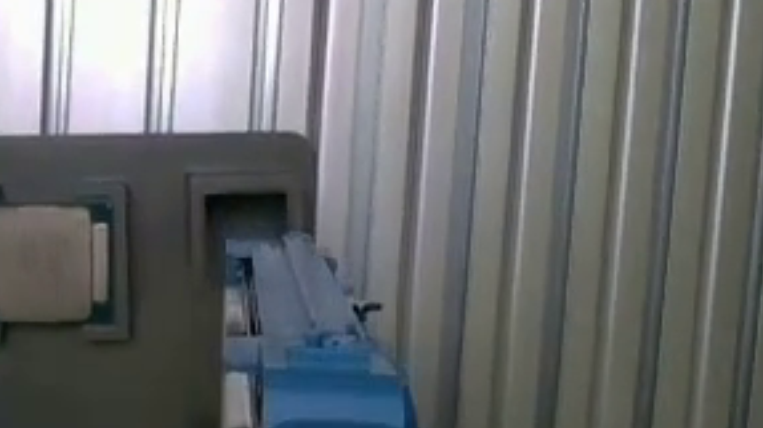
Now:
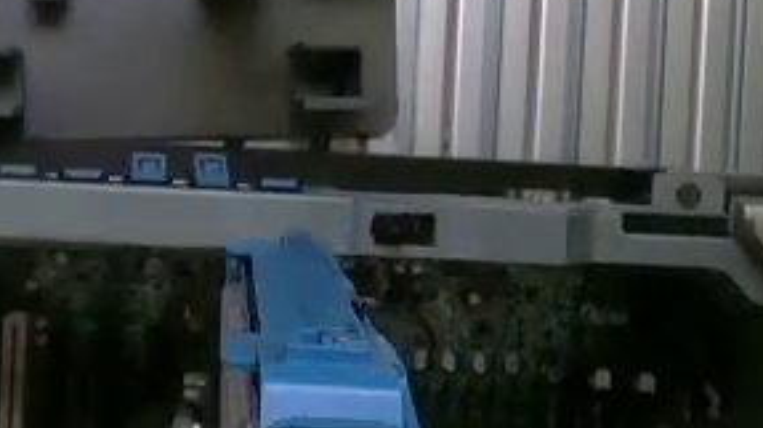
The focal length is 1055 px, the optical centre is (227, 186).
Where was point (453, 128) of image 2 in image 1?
out of view
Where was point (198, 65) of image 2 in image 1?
out of view
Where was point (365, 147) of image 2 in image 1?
out of view
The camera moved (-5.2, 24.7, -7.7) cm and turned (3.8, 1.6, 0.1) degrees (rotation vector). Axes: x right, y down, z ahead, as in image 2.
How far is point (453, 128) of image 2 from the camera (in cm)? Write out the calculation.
Same point in image 1: out of view, so can't triangulate
Depth by eye ≈ 48.6 cm
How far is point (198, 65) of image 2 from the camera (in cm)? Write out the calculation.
Same point in image 1: out of view, so can't triangulate
Depth by eye ≈ 46.9 cm
